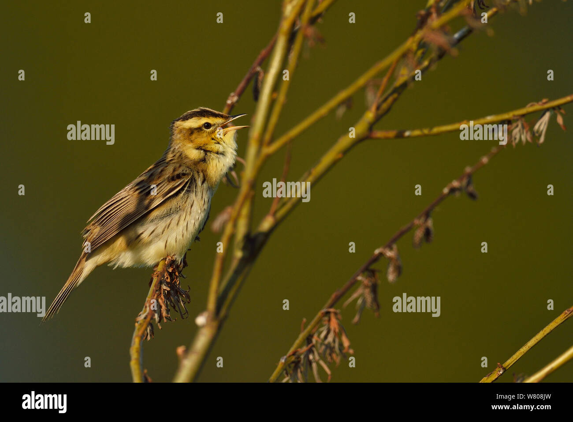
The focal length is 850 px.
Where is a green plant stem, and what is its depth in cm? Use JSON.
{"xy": [143, 325], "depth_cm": 39.4}
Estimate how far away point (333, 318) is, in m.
0.381
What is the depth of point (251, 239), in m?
0.338
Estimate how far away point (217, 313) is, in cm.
33.2
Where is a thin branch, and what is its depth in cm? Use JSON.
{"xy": [377, 258], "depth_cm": 37.0}
